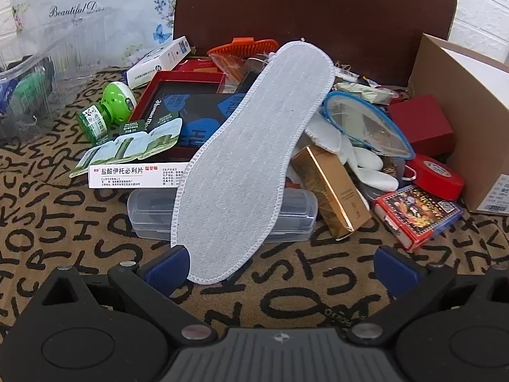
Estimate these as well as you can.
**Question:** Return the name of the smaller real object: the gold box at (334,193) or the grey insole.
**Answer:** gold box

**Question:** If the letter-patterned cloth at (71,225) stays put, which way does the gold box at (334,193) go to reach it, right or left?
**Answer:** left

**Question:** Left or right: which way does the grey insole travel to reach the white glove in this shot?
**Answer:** right

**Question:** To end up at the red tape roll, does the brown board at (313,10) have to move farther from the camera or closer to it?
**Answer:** closer

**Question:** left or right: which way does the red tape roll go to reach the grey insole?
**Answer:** left

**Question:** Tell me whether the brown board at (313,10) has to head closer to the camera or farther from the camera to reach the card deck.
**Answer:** closer

